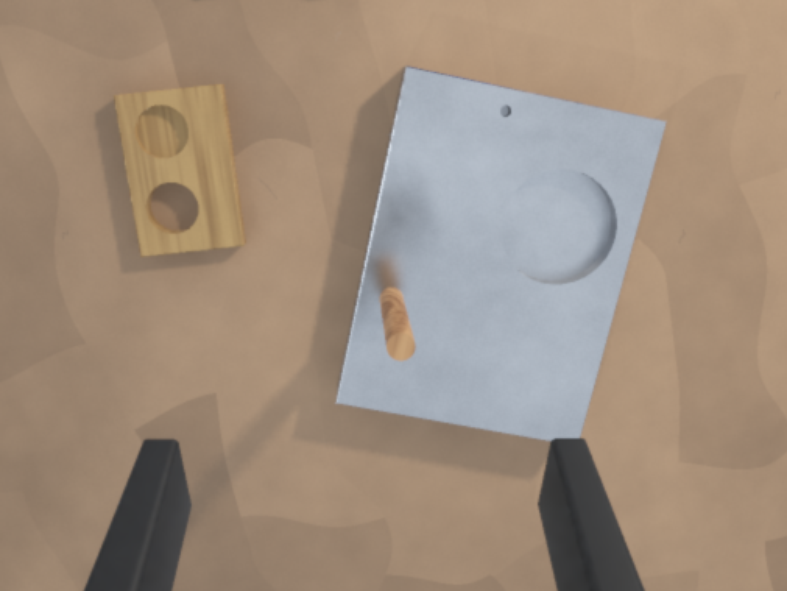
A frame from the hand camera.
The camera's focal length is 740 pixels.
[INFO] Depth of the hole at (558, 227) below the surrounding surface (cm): 0.7
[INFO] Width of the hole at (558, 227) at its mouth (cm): 4.9
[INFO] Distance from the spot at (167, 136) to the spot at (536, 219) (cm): 15.9
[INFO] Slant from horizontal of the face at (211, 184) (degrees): 0
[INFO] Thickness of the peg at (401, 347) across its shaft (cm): 1.0
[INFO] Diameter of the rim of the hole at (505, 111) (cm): 0.5
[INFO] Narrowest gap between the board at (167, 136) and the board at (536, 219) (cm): 5.1
